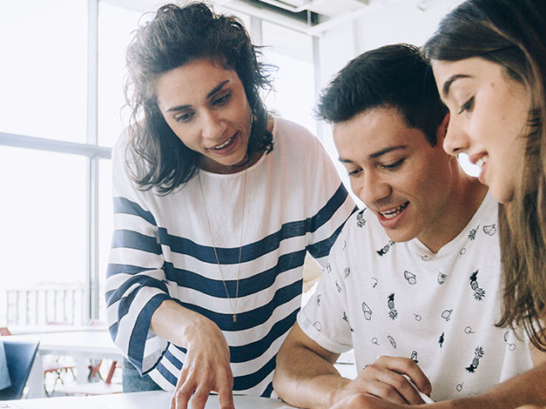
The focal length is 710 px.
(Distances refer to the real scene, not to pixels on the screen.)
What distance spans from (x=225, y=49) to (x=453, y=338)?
0.71 metres

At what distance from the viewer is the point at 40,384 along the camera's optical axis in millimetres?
3633

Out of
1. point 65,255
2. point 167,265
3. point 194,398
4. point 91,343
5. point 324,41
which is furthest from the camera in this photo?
point 324,41

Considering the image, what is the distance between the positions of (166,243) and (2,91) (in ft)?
14.5

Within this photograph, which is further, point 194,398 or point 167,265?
point 167,265

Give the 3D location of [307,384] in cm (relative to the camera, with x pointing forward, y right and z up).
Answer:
(123, 6, -31)

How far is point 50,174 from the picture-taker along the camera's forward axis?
570 cm

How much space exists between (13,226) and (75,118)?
1.03 meters

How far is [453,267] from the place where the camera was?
1.28 m

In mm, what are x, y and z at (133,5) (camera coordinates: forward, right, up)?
(6434, -1255, 1791)

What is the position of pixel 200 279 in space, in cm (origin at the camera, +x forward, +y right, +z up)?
(152, -15, -16)

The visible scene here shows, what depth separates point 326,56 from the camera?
304 inches

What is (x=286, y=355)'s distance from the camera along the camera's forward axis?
1380mm

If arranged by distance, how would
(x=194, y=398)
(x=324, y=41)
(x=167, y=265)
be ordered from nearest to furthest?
(x=194, y=398) < (x=167, y=265) < (x=324, y=41)

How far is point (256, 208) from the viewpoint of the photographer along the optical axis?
153 cm

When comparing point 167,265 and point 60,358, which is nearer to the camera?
point 167,265

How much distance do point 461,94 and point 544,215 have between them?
0.63ft

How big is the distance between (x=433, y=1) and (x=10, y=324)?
4889 millimetres

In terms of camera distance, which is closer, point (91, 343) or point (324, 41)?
point (91, 343)

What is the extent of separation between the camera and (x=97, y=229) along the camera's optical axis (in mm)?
5823

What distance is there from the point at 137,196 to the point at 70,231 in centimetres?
443

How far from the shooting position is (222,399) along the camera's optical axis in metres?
1.08

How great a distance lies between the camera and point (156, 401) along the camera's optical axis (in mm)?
1296
